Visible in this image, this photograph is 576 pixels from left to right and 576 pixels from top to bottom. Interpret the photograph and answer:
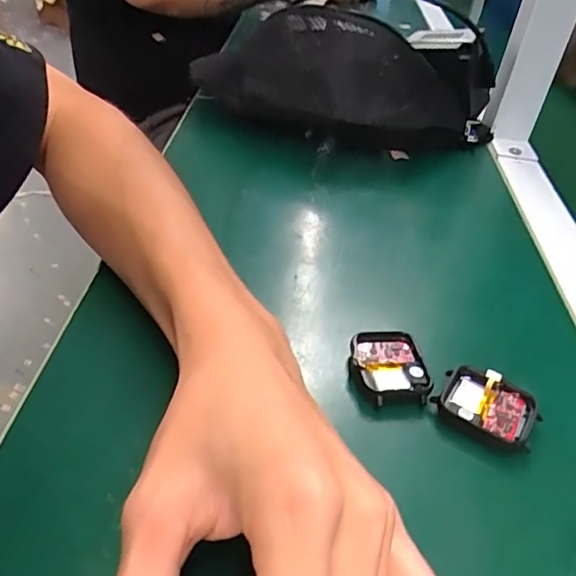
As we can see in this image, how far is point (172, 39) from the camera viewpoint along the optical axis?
905 mm

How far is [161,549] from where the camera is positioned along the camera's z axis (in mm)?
168

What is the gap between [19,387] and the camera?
1.179 m

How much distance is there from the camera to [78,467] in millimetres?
234

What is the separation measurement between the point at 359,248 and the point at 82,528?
278 mm

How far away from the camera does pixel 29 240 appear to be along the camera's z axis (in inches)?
62.35

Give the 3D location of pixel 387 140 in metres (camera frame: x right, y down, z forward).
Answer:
(0.085, -0.126, 0.464)

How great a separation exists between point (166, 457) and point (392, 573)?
90mm

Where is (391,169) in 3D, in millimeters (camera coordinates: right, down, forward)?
(91, -104, 478)

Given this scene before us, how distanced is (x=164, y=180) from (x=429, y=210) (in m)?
0.216

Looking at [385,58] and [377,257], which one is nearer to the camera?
[377,257]

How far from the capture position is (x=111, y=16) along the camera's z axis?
0.939 metres

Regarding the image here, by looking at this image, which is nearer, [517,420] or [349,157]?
[517,420]

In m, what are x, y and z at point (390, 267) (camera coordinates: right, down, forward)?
(0.077, -0.015, 0.410)

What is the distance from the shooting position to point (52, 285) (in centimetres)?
145.6

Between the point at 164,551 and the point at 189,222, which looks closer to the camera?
the point at 164,551

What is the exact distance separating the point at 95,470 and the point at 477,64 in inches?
17.55

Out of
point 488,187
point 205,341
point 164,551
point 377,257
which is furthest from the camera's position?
point 488,187

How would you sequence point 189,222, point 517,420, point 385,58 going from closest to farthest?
point 517,420
point 189,222
point 385,58

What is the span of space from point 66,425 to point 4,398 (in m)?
1.071

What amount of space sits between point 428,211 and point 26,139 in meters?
0.292

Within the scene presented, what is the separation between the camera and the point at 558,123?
46.52 inches

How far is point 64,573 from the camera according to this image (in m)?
0.200
